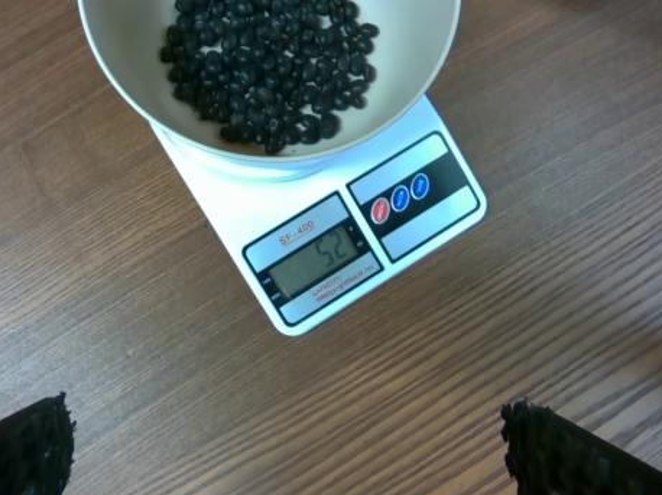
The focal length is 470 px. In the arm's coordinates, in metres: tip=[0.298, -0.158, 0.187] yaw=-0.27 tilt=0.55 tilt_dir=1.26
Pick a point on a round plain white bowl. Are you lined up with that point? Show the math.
Round plain white bowl: pixel (119, 65)
Going straight down, the gripper lands at: (289, 345)
Gap right in the image ≈ -0.080 m
Gap up in the image ≈ 0.131 m
Image right, in the arm's axes = (cos(yaw), sin(yaw)) = (cos(-0.27), sin(-0.27)) = (0.964, -0.267)
Image up, in the arm's axes = (-sin(yaw), cos(yaw)) = (0.267, 0.964)
Move = gap right × image right + gap up × image up = -0.080 × (0.964, -0.267) + 0.131 × (0.267, 0.964) = (-0.042, 0.148) m
Goal = tip + move = (0.298, -0.158) + (-0.042, 0.148) = (0.256, -0.010) m
Length of the move = √((-0.042)² + 0.148²) = 0.154 m
Lined up (within 0.02 m)? 0.154 ≥ 0.02, so no
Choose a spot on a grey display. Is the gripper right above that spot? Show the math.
Grey display: pixel (321, 257)
Going straight down, the gripper lands at: (289, 345)
Gap right in the image ≈ 0.018 m
Gap up in the image ≈ 0.053 m
Image right, in the arm's axes = (cos(yaw), sin(yaw)) = (cos(-0.27), sin(-0.27)) = (0.964, -0.267)
Image up, in the arm's axes = (-sin(yaw), cos(yaw)) = (0.267, 0.964)
Move = gap right × image right + gap up × image up = 0.018 × (0.964, -0.267) + 0.053 × (0.267, 0.964) = (0.032, 0.046) m
Goal = tip + move = (0.298, -0.158) + (0.032, 0.046) = (0.330, -0.112) m
Length of the move = √(0.032² + 0.046²) = 0.056 m
Lined up (within 0.02 m)? 0.056 ≥ 0.02, so no
